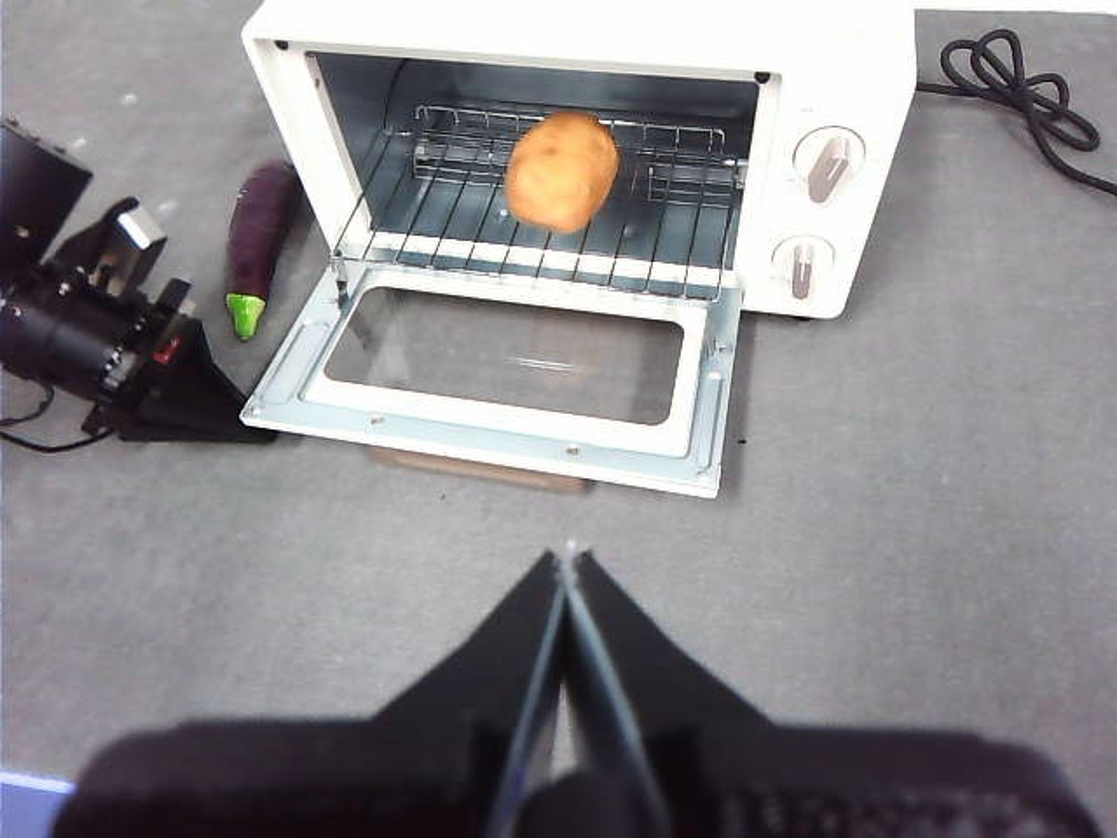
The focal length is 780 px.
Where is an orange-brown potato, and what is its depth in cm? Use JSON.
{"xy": [562, 170], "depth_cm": 46.4}
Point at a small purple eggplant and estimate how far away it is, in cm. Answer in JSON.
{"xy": [264, 236], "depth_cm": 60.0}
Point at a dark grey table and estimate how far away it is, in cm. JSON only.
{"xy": [908, 526], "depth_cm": 46.7}
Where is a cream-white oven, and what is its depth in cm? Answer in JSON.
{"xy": [576, 35], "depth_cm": 41.4}
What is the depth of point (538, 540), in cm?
47.6
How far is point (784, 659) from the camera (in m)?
0.426
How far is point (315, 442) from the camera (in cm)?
52.3
